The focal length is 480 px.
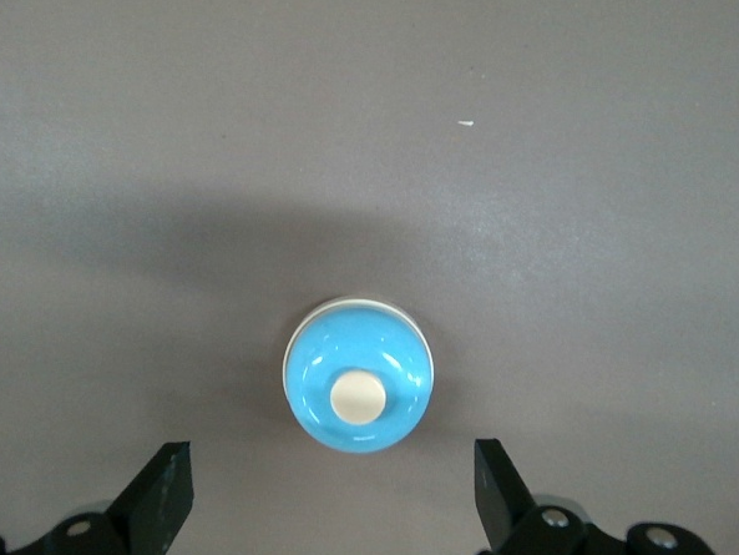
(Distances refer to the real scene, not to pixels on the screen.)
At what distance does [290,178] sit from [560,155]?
0.116m

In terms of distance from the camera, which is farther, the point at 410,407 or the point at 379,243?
the point at 379,243

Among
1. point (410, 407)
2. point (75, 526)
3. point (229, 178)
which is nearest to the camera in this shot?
point (75, 526)

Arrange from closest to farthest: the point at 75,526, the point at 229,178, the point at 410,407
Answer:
the point at 75,526, the point at 410,407, the point at 229,178

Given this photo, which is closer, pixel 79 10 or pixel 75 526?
pixel 75 526

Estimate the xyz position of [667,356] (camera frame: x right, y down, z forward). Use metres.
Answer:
(0.132, 0.035, 0.213)

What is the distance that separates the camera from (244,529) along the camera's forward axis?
0.221 meters

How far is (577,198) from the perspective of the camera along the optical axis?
20.8 centimetres

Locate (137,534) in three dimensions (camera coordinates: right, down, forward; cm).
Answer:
(-5.6, 6.2, 11.5)

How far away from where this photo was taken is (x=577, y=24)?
0.661 feet

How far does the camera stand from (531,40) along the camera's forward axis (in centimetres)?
20.2

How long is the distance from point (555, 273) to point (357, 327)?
0.299 feet

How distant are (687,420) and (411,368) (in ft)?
0.432

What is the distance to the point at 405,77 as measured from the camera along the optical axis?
20.4 centimetres

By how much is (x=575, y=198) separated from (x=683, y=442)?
12.0 cm

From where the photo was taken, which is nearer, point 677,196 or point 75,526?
point 75,526

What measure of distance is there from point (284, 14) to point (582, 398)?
0.693 ft

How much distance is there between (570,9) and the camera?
20.1 centimetres

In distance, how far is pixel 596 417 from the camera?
215 millimetres

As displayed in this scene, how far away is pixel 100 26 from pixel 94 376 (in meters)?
0.153

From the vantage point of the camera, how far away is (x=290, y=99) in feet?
0.673

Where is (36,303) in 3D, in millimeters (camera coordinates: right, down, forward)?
(-149, 12, 213)

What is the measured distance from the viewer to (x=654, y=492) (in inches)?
8.59
